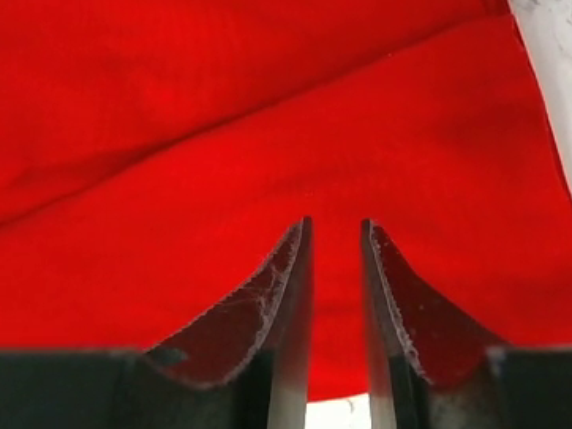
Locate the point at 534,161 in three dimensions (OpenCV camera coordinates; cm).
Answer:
(8.1, -1.7, 19.5)

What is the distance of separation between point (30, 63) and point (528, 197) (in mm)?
202

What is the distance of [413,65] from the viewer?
19.6 centimetres

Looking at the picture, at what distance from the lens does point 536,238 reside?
0.664 feet

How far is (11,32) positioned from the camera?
0.838 ft

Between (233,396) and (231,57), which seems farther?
(231,57)

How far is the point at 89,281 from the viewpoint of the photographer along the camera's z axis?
282 millimetres

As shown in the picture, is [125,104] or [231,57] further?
[125,104]

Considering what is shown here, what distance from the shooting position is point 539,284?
8.10 inches

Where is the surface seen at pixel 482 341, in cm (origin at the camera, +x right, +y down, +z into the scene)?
(2.6, 1.6, 8.0)

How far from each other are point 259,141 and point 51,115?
93mm

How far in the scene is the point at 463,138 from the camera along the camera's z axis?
20.0 centimetres

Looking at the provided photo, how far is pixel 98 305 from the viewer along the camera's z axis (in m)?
0.284

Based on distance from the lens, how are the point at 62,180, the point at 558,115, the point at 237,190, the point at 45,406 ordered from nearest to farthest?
1. the point at 45,406
2. the point at 558,115
3. the point at 237,190
4. the point at 62,180

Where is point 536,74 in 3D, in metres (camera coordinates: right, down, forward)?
(0.080, -0.045, 0.188)

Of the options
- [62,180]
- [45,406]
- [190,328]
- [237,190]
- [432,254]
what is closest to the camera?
[45,406]

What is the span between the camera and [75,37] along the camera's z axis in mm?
246

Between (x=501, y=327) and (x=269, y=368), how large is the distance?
166 mm

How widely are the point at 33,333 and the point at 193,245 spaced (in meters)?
0.102

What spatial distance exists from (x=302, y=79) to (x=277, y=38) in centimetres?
1.7

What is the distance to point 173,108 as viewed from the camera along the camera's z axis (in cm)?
23.9

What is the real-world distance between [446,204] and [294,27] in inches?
3.19
